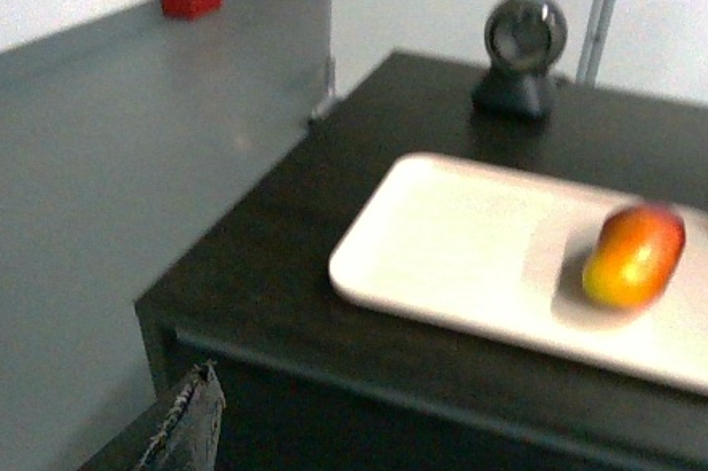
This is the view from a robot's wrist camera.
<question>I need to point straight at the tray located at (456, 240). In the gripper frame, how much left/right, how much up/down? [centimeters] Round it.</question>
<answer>Right: 2 centimeters, down: 20 centimeters.</answer>
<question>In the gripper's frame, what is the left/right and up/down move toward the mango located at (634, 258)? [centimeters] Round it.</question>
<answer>Right: 14 centimeters, down: 17 centimeters.</answer>
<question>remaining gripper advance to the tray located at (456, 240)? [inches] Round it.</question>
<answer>15 inches.</answer>
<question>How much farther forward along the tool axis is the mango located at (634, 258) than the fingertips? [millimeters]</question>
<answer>304 millimeters.</answer>
